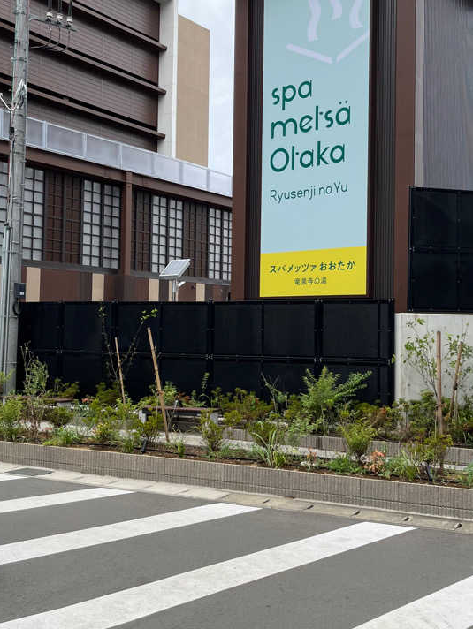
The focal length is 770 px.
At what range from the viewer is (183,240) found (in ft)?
140

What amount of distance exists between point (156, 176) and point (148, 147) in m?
19.1

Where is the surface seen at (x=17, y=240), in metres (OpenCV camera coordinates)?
(-5.18, -1.75, 18.50)

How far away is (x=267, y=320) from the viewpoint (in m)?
16.8

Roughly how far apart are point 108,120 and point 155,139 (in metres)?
5.10

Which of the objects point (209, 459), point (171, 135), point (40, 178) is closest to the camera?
point (209, 459)

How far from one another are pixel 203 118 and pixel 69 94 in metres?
13.4

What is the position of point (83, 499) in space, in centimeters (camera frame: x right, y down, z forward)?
(-201, 244, 1033)

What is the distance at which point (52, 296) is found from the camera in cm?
3594

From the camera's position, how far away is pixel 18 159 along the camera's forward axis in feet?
61.1

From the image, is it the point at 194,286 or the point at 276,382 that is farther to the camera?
the point at 194,286

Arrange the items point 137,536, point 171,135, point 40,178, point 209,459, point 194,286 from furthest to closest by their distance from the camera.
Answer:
1. point 171,135
2. point 194,286
3. point 40,178
4. point 209,459
5. point 137,536

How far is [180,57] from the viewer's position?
2331 inches

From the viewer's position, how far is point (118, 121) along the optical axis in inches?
2166

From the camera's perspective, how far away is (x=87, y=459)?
1253cm

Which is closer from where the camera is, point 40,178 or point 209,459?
point 209,459

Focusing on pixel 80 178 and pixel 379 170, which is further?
pixel 80 178

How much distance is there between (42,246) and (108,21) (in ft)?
81.2

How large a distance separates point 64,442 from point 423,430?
6.17 meters

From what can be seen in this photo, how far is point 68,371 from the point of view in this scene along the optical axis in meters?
19.9

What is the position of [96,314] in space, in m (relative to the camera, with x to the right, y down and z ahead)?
(-3.47, -0.01, 19.44)

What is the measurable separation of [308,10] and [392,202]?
629 cm

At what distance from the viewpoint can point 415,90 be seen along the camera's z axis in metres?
19.4
